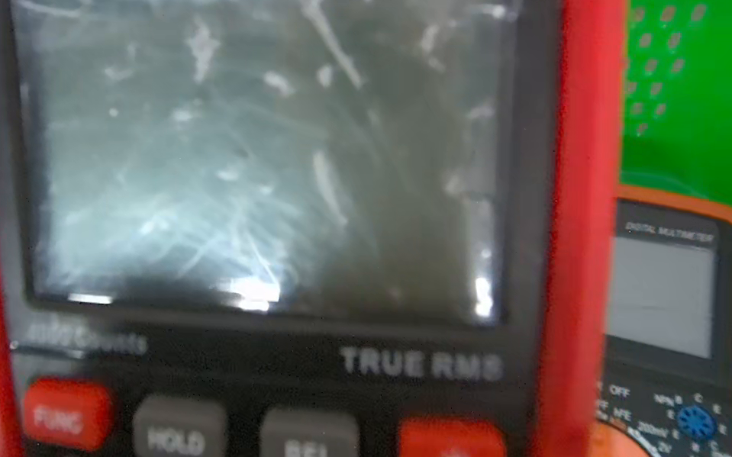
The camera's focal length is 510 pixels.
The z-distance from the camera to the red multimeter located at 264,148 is 6 cm.
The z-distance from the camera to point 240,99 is 5 cm.
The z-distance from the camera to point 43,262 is 6 cm.
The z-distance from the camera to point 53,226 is 6 cm.
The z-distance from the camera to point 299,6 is 5 cm.
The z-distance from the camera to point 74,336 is 6 cm.
